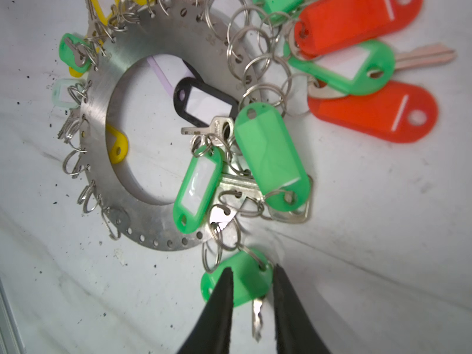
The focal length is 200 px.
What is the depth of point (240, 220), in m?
0.11
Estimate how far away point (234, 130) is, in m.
0.09
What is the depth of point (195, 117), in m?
0.11
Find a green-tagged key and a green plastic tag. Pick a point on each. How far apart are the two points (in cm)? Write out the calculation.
Green-tagged key: pixel (73, 54), depth ≈ 16.0 cm
Green plastic tag: pixel (200, 181), depth ≈ 10.8 cm
Offset in the image plane ≈ 14.9 cm
Depth offset = 16.0 − 10.8 = 5.2 cm
Straight-line distance = √(offset in the image plane² + depth offset²) = √(14.9² + 5.2²) = 15.8 cm
